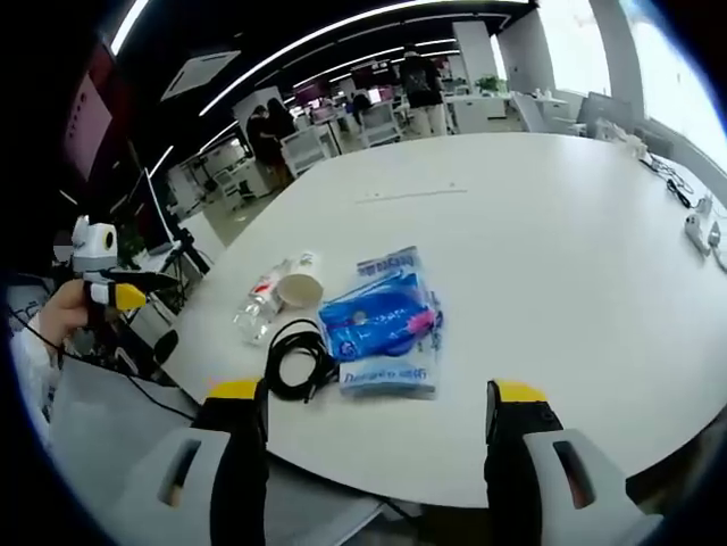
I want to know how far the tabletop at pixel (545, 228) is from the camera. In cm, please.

roughly 34.3 cm

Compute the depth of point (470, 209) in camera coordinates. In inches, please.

roughly 17.4 in

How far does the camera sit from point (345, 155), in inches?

roughly 42.8 in

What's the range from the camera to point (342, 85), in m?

roughly 3.368 m

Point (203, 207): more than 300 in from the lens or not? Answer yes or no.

no

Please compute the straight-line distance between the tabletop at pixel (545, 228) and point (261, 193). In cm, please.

roughly 450.4 cm

